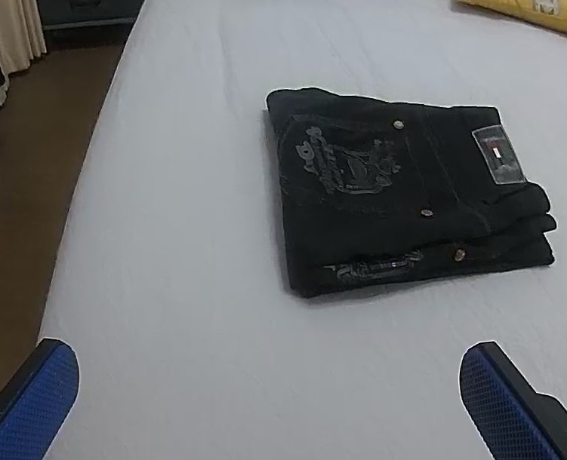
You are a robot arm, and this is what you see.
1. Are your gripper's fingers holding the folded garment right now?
No, the garment is lying on the white sheet, not between the fingers.
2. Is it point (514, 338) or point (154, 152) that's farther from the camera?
Point (154, 152).
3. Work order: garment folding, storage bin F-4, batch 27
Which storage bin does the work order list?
F-4
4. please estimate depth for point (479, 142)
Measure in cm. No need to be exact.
35 centimeters.
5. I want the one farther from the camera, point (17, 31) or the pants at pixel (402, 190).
Point (17, 31).
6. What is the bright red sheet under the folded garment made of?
The sheet is white, not red
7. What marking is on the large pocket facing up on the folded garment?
A raised, embroidered-looking design
